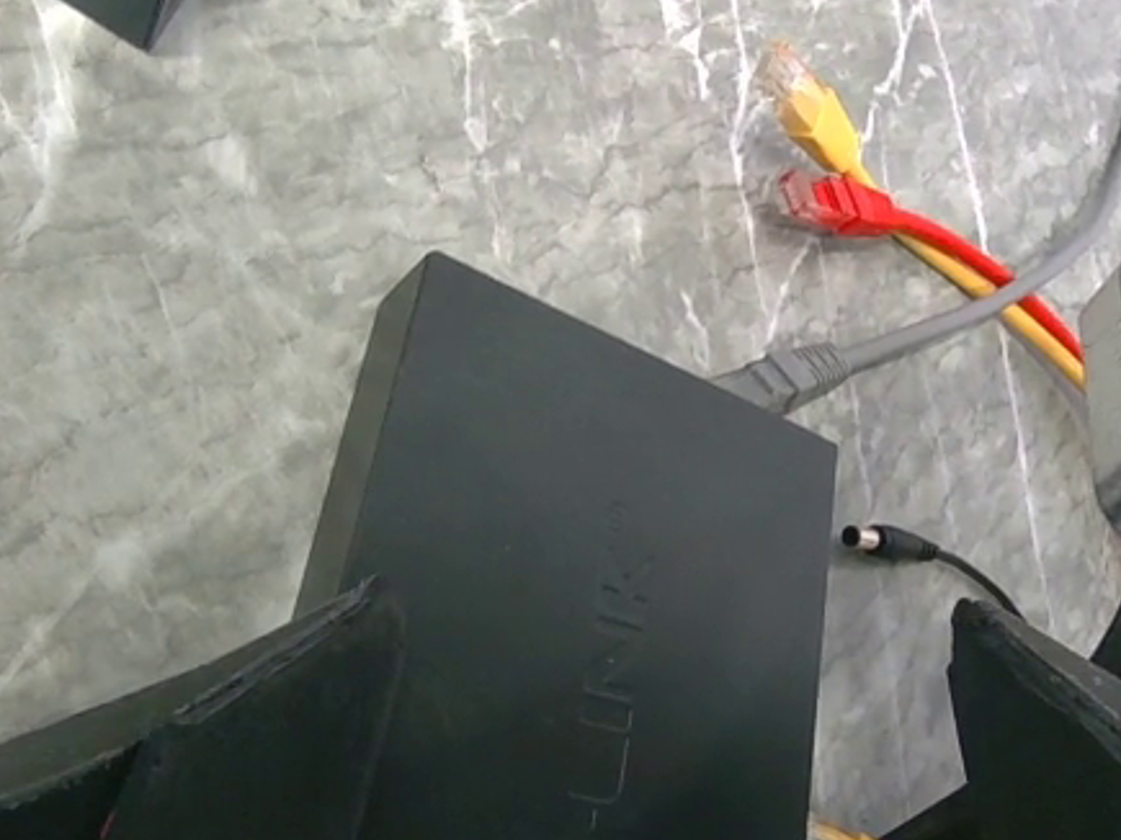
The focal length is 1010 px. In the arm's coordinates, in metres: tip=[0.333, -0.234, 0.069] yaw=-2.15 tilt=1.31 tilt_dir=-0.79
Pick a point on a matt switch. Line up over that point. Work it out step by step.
Matt switch: at (573, 725)
Spot straight below the gripper: (565, 652)
Gap right in the picture ~ 0.003 m
Gap up in the picture ~ -0.012 m
Picture right, in the arm's axes = (cos(yaw), sin(yaw)) = (cos(-2.15), sin(-2.15)) = (-0.547, -0.837)
Picture up, in the arm's axes = (-sin(yaw), cos(yaw)) = (0.837, -0.547)
Move = gap right * picture right + gap up * picture up = 0.003 * (-0.547, -0.837) + (-0.012) * (0.837, -0.547) = (-0.012, 0.004) m
New position = tip + move = (0.333, -0.234) + (-0.012, 0.004) = (0.321, -0.230) m
Length of the move = sqrt((-0.012)**2 + 0.004**2) = 0.013 m
Lined up before the move (within 0.02 m)? 0.013 < 0.02, so yes
